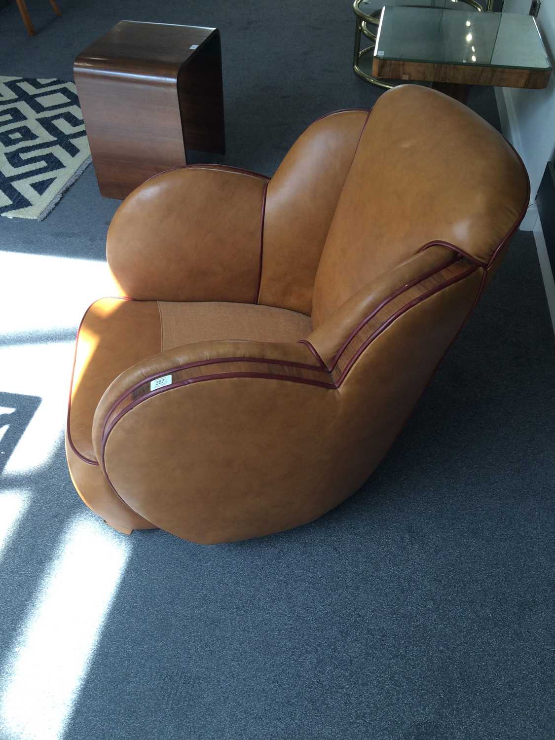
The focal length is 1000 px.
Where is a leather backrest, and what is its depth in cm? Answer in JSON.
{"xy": [419, 192], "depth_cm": 192.0}
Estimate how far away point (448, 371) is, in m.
2.759
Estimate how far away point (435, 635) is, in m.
2.137
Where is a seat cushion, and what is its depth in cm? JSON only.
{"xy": [154, 336], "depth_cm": 224.7}
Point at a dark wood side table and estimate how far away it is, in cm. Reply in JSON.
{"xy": [460, 50], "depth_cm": 309.8}
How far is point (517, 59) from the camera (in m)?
3.013
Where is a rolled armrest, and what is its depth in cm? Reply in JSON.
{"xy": [201, 370], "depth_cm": 181.1}
